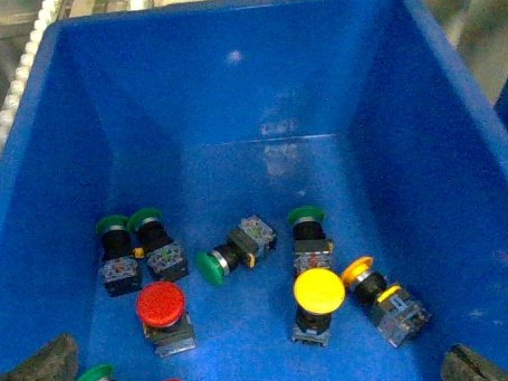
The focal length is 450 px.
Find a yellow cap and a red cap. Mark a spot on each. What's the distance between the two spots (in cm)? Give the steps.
Yellow cap: at (318, 289), depth ~ 35.9 cm
Red cap: at (162, 301), depth ~ 36.9 cm
Offset across the image ~ 12.7 cm
Depth offset = 36.9 - 35.9 = 1.0 cm
Total distance = sqrt(offset across the image**2 + depth offset**2) = sqrt(12.7**2 + 1.0**2) = 12.7 cm
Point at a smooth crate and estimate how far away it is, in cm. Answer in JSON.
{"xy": [97, 144], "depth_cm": 51.2}
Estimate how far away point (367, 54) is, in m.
0.46
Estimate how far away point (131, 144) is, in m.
0.56
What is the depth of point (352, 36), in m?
0.45
